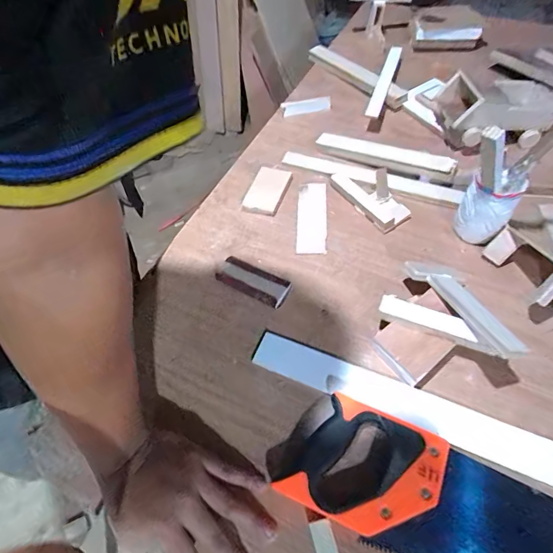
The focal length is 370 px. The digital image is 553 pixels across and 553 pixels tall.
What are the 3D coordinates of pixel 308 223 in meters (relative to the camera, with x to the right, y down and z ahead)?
(0.048, -0.079, 0.557)

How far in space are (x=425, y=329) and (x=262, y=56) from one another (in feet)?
4.784

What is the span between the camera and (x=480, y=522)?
34.4 cm

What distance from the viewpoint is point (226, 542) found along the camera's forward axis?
335mm

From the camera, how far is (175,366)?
17.83 inches

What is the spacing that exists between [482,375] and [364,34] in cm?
77.6

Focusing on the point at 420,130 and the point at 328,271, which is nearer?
the point at 328,271

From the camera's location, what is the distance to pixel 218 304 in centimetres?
49.2

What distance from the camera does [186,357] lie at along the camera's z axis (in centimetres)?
45.9

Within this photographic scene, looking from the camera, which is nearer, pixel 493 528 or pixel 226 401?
pixel 493 528

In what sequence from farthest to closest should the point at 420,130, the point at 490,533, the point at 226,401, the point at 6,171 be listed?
the point at 420,130 → the point at 226,401 → the point at 490,533 → the point at 6,171

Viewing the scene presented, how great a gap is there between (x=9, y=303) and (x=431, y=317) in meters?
0.388

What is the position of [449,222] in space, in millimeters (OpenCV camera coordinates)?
(251, -78, 539)

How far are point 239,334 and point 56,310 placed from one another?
269 millimetres

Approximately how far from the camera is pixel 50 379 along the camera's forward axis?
0.831 feet

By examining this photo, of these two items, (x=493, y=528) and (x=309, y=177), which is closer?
(x=493, y=528)

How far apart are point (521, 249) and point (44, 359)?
53.3 centimetres

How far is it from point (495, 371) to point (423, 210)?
247 mm

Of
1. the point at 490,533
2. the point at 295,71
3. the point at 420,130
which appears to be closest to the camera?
the point at 490,533

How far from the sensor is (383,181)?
578 millimetres

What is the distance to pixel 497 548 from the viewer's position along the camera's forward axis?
1.090 feet

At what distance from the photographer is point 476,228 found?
1.667 feet

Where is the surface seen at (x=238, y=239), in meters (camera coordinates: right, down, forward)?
(-0.056, -0.055, 0.555)
